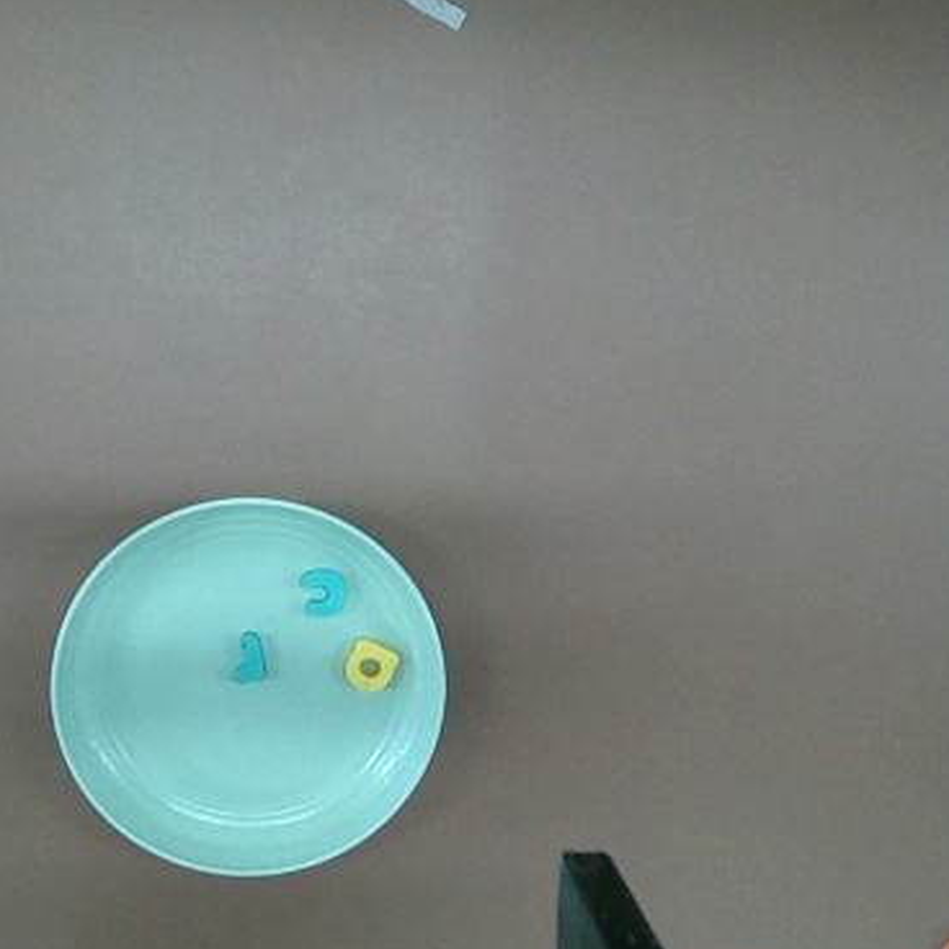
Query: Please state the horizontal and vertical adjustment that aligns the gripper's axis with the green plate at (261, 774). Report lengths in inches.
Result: It's 1.0in to the left and 4.6in down.
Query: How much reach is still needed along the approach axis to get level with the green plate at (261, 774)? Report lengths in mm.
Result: Around 353mm forward.
